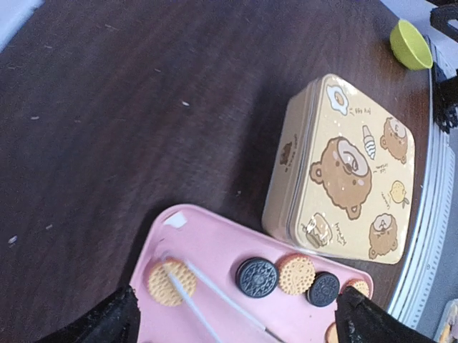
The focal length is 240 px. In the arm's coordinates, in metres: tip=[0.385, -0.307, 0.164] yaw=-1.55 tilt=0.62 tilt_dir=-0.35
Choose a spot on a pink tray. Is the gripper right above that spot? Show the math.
Pink tray: pixel (215, 243)
Going straight down, the gripper lands at: (201, 251)
Error right in the image ≈ 0.015 m
Error up in the image ≈ 0.008 m
Image right, in the arm's axes = (cos(yaw), sin(yaw)) = (cos(-1.55), sin(-1.55)) = (0.021, -1.000)
Image up, in the arm's axes = (-sin(yaw), cos(yaw)) = (1.000, 0.021)
Move = error right · image right + error up · image up = 0.015 · (0.021, -1.000) + 0.008 · (1.000, 0.021) = (0.008, -0.015) m
Target = tip + move = (0.385, -0.307) + (0.008, -0.015) = (0.393, -0.322) m
Distance to move = √(0.008² + (-0.015)²) = 0.017 m
Lined up (within 0.02 m)? 0.017 < 0.02, so yes
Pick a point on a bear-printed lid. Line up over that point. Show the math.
Bear-printed lid: pixel (353, 201)
Going straight down, the gripper lands at: (201, 251)
Error right in the image ≈ 0.146 m
Error up in the image ≈ 0.049 m
Image right, in the arm's axes = (cos(yaw), sin(yaw)) = (cos(-1.55), sin(-1.55)) = (0.021, -1.000)
Image up, in the arm's axes = (-sin(yaw), cos(yaw)) = (1.000, 0.021)
Move = error right · image right + error up · image up = 0.146 · (0.021, -1.000) + 0.049 · (1.000, 0.021) = (0.052, -0.145) m
Target = tip + move = (0.385, -0.307) + (0.052, -0.145) = (0.437, -0.452) m
Distance to move = √(0.052² + (-0.145)²) = 0.154 m
Already lined up (within 0.02 m)? 0.154 ≥ 0.02, so no
